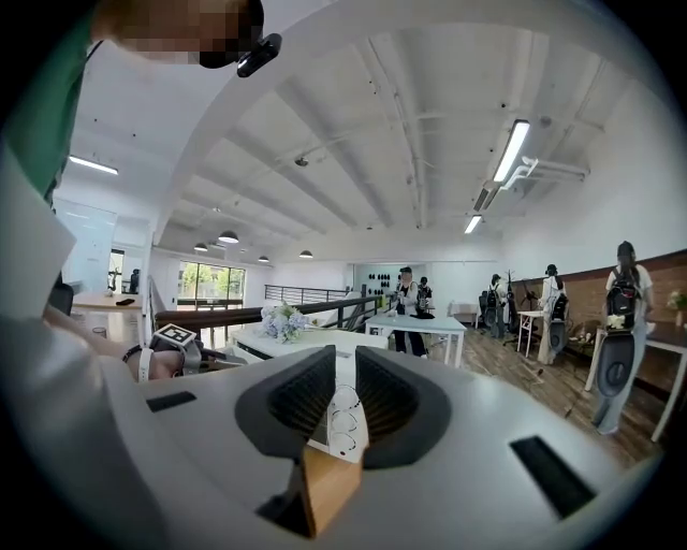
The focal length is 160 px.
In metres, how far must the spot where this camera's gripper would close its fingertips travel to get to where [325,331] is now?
0.44

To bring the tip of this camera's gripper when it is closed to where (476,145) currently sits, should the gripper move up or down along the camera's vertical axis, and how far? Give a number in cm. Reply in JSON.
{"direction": "up", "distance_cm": 216.1}

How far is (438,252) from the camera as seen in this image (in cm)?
550.6

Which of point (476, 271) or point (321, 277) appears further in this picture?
point (321, 277)

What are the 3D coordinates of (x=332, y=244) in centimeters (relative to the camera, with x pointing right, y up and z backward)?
(-63.3, 114.0, -704.6)

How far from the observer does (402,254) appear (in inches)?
239.77

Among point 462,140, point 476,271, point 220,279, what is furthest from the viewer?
point 220,279

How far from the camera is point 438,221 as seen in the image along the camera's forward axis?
5.19m

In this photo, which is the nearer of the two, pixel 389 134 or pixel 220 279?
pixel 389 134

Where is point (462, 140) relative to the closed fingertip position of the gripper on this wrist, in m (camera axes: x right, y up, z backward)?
(1.903, 2.193, -1.788)

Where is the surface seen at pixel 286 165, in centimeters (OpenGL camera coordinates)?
(-141.7, 244.1, -329.1)

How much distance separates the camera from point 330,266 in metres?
6.87

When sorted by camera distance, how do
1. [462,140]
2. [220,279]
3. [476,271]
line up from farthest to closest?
[220,279] → [476,271] → [462,140]

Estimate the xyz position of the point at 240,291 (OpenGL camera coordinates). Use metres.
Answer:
(-4.835, -0.977, -6.641)

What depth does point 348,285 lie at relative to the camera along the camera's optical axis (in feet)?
21.53

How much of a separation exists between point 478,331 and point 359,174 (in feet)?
18.54

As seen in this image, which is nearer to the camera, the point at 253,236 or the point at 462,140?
the point at 462,140

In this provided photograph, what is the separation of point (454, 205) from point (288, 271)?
6921mm

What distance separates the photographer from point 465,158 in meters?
2.25

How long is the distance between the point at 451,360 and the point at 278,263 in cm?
740.3

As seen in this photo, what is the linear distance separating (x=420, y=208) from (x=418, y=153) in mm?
2158

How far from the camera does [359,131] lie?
223.1cm

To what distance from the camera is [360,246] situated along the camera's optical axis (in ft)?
21.91

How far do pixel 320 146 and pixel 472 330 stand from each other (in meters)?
6.08

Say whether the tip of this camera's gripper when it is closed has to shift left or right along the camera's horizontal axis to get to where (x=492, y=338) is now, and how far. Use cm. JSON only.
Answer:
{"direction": "right", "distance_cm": 386.6}

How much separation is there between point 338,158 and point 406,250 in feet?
14.11

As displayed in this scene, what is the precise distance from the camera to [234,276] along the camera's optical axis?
6.46m
